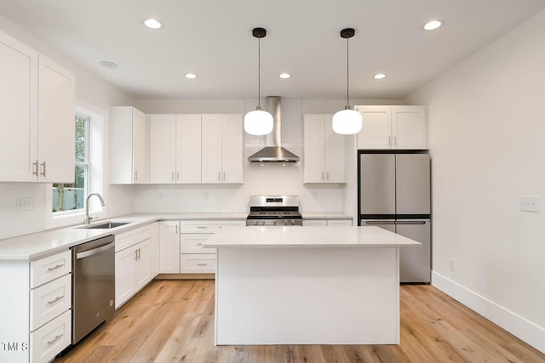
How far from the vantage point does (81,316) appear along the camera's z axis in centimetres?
225

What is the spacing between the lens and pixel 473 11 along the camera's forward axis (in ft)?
7.24

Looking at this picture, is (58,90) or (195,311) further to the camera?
(195,311)

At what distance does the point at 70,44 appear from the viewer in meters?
2.72

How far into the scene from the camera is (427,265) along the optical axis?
12.1 ft

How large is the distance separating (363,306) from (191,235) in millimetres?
2469

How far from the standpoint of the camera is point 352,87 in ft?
12.9

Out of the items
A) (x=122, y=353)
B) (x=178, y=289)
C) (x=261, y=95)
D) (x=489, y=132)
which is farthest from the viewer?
(x=261, y=95)

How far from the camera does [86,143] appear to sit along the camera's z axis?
11.8ft

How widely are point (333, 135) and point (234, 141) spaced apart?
1456 mm

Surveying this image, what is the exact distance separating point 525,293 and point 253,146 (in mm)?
3522

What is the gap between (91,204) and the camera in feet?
11.8

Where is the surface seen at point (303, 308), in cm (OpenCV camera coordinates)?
(24, 99, 227)

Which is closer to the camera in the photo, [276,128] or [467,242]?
[467,242]

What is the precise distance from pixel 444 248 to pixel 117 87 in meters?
4.69

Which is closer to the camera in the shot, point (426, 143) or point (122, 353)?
point (122, 353)

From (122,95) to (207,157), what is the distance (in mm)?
1482

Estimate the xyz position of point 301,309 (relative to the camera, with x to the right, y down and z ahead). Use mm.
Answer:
(230, 999, 2266)

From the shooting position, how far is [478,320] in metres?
2.72

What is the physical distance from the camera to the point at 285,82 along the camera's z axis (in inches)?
148

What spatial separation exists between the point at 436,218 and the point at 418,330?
5.17 feet

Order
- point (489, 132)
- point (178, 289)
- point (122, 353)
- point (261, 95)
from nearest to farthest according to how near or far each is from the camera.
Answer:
point (122, 353) → point (489, 132) → point (178, 289) → point (261, 95)

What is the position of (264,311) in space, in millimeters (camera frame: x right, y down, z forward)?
(-63, 1017, 2262)
